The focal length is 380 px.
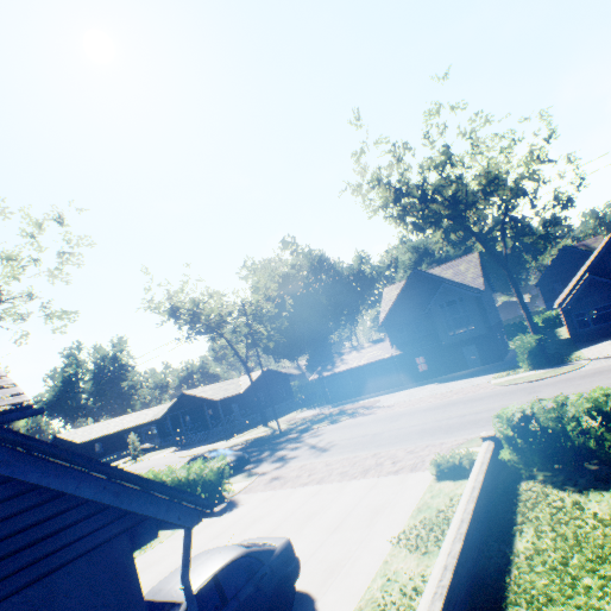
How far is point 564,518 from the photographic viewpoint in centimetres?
737

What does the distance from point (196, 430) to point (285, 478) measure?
136 feet

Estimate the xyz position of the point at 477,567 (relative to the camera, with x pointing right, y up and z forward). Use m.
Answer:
(3.32, -5.06, 6.83)

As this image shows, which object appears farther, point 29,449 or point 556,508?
point 556,508

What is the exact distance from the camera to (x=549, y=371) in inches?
882

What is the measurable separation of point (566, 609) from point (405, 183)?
80.2 feet

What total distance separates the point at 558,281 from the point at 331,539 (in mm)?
62155

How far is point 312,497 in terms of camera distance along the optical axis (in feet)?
45.6

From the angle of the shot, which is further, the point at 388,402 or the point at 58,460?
the point at 388,402

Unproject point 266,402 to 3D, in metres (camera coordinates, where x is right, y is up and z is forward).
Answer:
(-5.38, -13.99, 54.01)

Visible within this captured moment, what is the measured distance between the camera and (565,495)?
329 inches

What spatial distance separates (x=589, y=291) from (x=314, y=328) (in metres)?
48.7

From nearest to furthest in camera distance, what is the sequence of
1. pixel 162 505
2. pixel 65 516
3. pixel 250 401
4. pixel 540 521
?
pixel 65 516, pixel 162 505, pixel 540 521, pixel 250 401

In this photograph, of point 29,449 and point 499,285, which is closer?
point 29,449

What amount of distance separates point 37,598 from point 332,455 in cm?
1697

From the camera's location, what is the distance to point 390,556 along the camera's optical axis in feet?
27.0

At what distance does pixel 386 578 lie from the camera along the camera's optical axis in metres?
7.41

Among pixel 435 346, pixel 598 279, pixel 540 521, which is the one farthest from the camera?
pixel 435 346

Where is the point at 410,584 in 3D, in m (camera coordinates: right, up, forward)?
(2.09, -5.52, 7.06)

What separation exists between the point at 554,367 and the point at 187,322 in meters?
36.2

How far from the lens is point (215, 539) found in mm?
12891

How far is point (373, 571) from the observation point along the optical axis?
788 cm

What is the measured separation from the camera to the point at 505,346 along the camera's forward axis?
3919 centimetres
